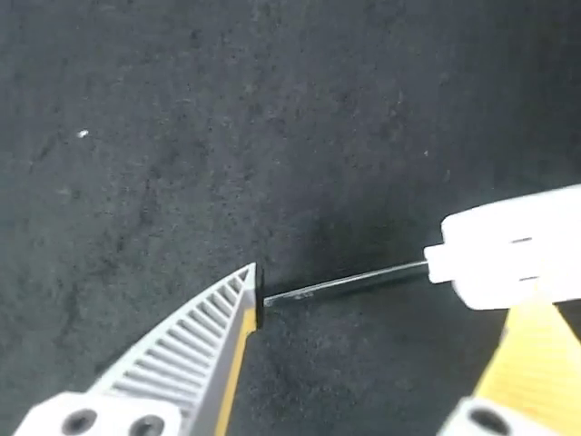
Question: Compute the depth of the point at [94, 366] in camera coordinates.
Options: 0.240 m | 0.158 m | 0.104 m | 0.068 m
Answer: 0.158 m

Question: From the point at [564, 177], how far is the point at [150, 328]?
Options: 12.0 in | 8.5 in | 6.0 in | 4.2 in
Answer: 6.0 in

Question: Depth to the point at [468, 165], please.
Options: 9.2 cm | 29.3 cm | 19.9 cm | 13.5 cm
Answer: 13.5 cm

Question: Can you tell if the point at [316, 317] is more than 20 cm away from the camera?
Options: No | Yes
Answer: No

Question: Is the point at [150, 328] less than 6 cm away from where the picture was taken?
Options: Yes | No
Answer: No

